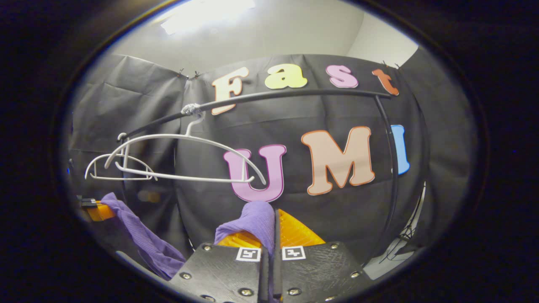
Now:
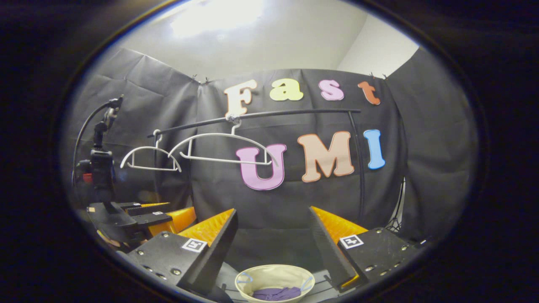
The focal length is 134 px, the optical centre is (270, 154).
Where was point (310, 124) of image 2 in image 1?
[317, 118]
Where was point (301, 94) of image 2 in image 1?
[305, 80]
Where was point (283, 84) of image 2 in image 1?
[281, 70]
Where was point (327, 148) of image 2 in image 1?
[342, 149]
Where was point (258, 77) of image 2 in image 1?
[252, 64]
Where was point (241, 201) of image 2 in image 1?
[232, 215]
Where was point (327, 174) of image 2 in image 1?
[341, 184]
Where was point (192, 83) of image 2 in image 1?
[178, 78]
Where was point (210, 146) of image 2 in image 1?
[195, 148]
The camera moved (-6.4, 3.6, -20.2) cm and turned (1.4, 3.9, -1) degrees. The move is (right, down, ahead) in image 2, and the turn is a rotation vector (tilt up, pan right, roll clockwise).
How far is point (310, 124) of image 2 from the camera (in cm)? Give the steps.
Match in image 1: (317, 118)
Lens distortion: too large to triangulate
Depth ≈ 79.7 cm
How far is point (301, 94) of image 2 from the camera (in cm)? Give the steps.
Match in image 1: (305, 80)
Lens distortion: too large to triangulate
Depth ≈ 85.6 cm
